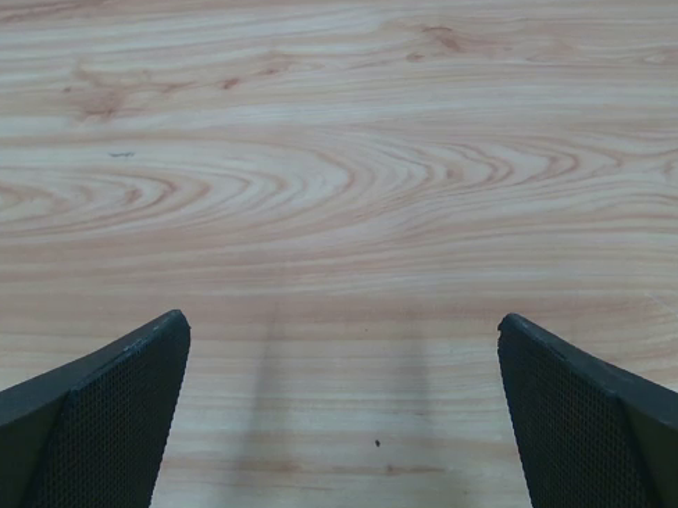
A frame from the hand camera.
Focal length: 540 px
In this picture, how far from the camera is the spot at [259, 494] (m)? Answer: 0.191 m.
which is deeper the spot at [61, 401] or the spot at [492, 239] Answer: The spot at [492, 239].
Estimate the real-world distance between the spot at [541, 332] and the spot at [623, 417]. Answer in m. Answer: 0.050 m.
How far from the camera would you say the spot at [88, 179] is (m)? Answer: 0.266 m.
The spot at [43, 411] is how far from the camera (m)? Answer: 0.083 m.
